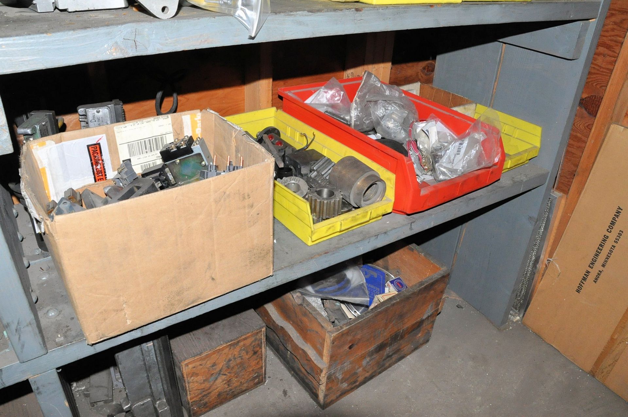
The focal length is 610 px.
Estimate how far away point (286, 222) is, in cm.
114.9
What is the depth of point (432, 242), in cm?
190.5
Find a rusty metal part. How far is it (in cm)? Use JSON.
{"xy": [357, 182], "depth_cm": 111.8}
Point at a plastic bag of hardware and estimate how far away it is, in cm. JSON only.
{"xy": [456, 146], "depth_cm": 125.8}
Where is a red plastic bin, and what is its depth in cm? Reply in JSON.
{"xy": [390, 157], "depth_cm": 115.2}
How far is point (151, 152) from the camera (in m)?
1.107
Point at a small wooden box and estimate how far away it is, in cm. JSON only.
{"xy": [361, 334], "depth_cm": 139.7}
